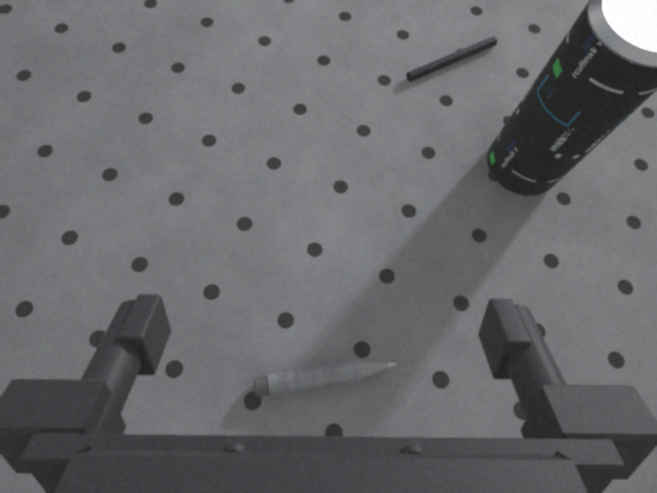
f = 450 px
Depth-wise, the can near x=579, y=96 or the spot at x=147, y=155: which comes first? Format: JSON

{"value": "can near x=579, y=96"}

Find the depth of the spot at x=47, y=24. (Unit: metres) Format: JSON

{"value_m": 0.357}

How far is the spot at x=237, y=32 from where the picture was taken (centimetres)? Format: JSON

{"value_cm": 36.3}

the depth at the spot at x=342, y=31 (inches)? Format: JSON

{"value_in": 14.5}

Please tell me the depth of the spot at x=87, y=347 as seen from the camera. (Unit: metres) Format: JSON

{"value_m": 0.270}

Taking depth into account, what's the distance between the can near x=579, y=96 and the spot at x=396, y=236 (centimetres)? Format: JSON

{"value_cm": 13.2}

